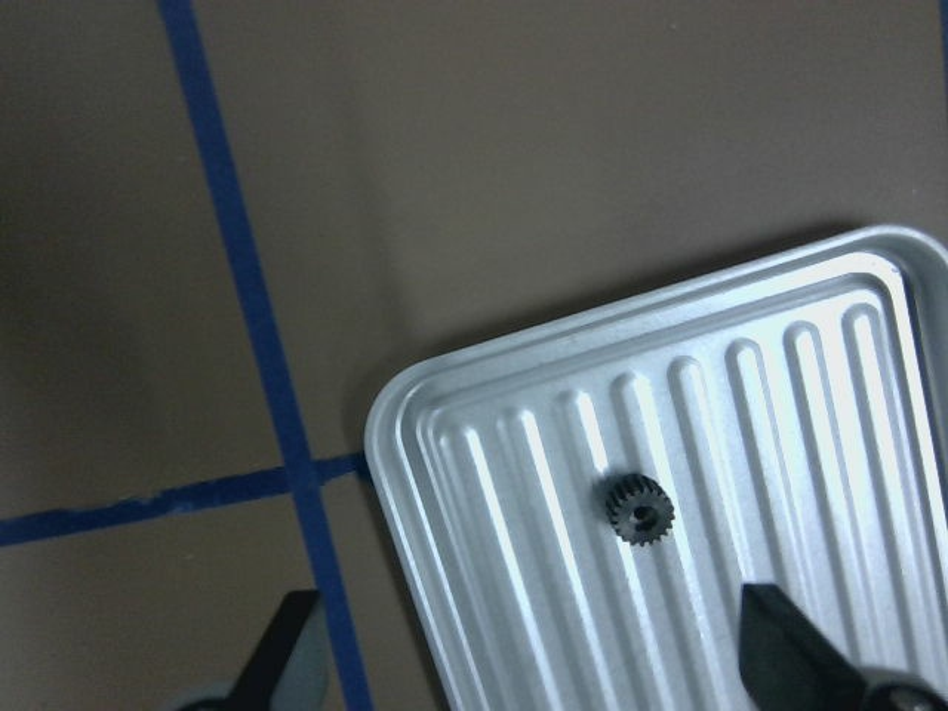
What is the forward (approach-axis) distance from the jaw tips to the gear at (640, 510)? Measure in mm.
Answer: Still 70 mm.
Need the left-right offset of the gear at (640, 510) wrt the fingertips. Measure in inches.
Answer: About 1.7 in right, I think.
